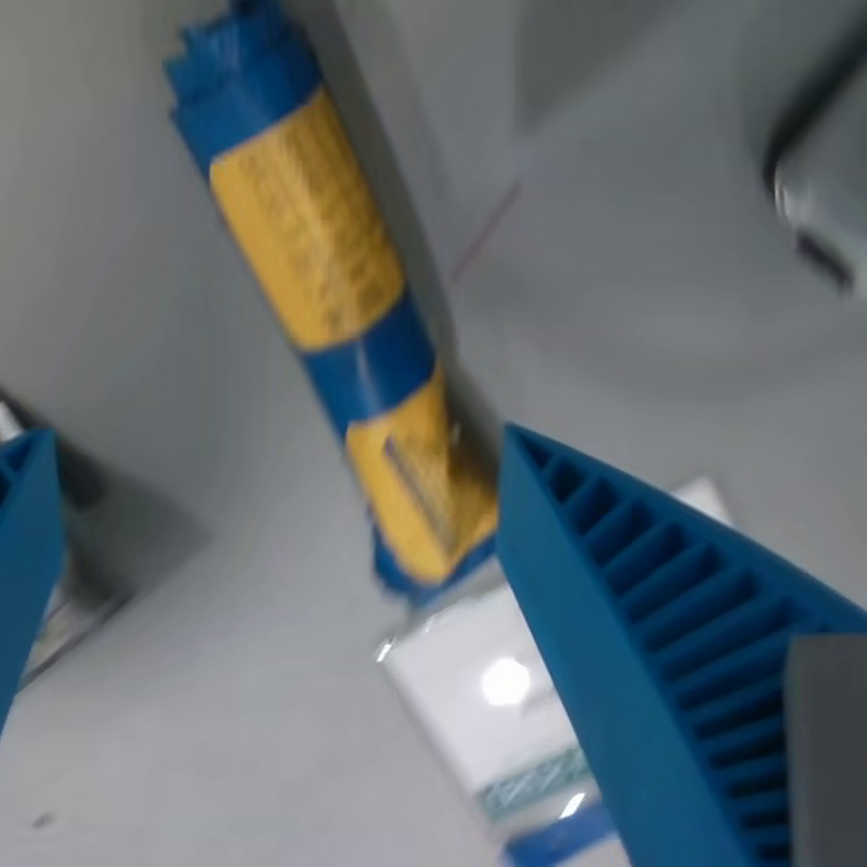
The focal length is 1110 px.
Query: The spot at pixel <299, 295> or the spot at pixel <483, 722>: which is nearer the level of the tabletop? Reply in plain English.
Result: Of the spot at pixel <299, 295> and the spot at pixel <483, 722>, the spot at pixel <483, 722> is lower.
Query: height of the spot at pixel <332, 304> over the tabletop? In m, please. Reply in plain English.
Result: Measured up from the tabletop, the spot at pixel <332, 304> is at 0.032 m.
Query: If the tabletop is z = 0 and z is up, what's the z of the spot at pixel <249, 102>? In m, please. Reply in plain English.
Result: Relative to the tabletop, the height of the spot at pixel <249, 102> is 0.033 m.
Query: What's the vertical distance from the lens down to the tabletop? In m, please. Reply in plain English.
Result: The lens's height over the tabletop is 0.282 m.
